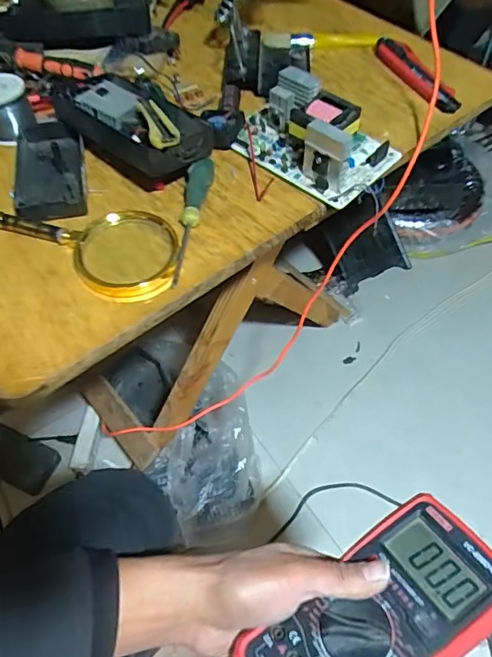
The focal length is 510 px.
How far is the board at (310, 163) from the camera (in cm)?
52.4
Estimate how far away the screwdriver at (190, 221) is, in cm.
47.8
